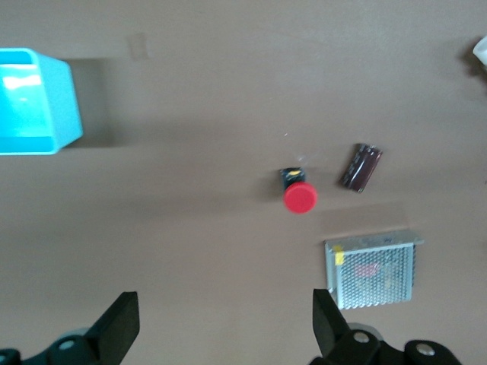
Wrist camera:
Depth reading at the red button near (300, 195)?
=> 33.8 centimeters
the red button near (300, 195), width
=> 3.8 centimeters
